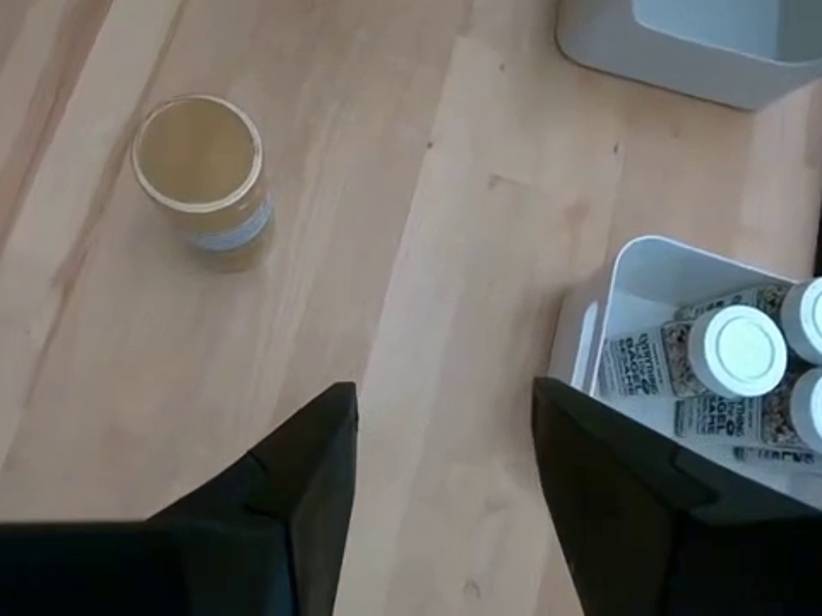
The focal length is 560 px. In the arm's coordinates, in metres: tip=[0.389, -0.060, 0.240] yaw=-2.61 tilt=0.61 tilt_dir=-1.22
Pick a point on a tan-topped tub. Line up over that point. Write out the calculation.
Tan-topped tub: at (201, 168)
Spot straight below the gripper: (355, 433)
Error right in the image ≈ -0.080 m
Error up in the image ≈ 0.114 m
Image right, in the arm's axes = (cos(yaw), sin(yaw)) = (cos(-2.61), sin(-2.61)) = (-0.862, -0.507)
Image up, in the arm's axes = (-sin(yaw), cos(yaw)) = (0.507, -0.862)
Move = error right × image right + error up × image up = -0.080 × (-0.862, -0.507) + 0.114 × (0.507, -0.862) = (0.127, -0.058) m
Goal = tip + move = (0.389, -0.060) + (0.127, -0.058) = (0.516, -0.118) m
Distance to move = √(0.127² + (-0.058)²) = 0.140 m
Lined up to begin with (within 0.02 m)? 0.140 ≥ 0.02, so no
